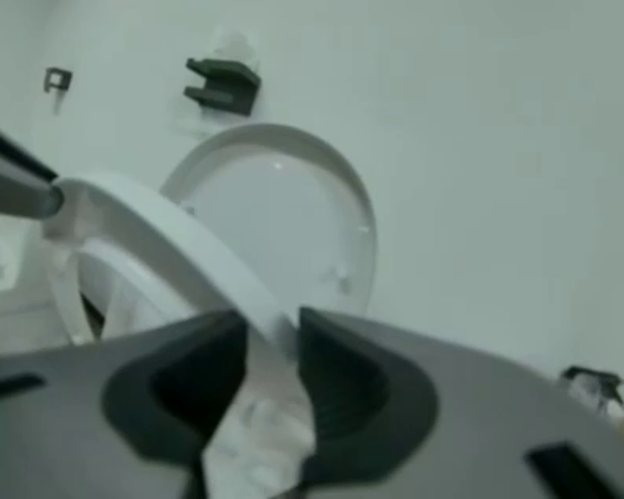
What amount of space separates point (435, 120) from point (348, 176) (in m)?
0.270

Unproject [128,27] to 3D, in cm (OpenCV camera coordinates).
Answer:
(-67.8, -82.0, 47.8)

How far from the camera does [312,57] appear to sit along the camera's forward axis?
0.418 metres

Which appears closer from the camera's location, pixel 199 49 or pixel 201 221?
pixel 201 221

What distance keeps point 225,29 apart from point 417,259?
661 millimetres

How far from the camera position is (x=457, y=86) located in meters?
0.377

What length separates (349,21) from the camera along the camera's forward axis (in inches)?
14.87

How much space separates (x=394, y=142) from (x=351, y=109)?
0.363ft

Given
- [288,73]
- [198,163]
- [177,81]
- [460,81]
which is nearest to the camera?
[198,163]

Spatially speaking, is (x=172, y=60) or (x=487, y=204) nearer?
(x=487, y=204)

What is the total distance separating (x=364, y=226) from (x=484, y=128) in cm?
34.7

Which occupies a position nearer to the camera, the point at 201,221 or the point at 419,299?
the point at 201,221

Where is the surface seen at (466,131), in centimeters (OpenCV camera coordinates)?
(31.3, -21.2, 39.9)

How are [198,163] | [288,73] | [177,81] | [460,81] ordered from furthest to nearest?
[177,81]
[288,73]
[460,81]
[198,163]

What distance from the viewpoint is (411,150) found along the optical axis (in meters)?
0.433

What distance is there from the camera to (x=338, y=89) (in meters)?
0.428

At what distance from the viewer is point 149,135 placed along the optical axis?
22.00 inches

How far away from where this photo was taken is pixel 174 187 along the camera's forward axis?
0.319m

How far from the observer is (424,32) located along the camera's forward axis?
1.167 ft

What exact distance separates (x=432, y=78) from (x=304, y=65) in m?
0.276

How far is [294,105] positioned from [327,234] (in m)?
0.326

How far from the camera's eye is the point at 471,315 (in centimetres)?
48.4

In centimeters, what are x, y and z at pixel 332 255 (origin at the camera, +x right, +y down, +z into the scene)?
(2.8, 0.8, 32.6)
